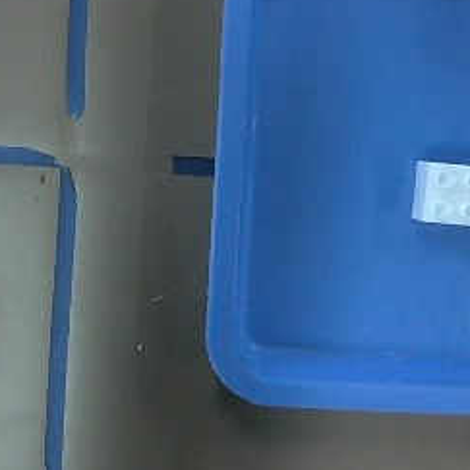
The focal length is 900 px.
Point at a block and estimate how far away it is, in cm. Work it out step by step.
Location: (451, 192)
Opposite edges: (446, 222), (452, 164)
Apparent size = √((452 - 446)² + (222 - 164)²) = 58 px
Real size ≈ 3.1 cm
Distance = focal length · real size / apparent size = 900 · 3.1 / 58 = 48.1 cm
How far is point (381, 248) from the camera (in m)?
0.50
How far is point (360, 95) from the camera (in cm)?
49.3
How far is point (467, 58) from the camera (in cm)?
49.3
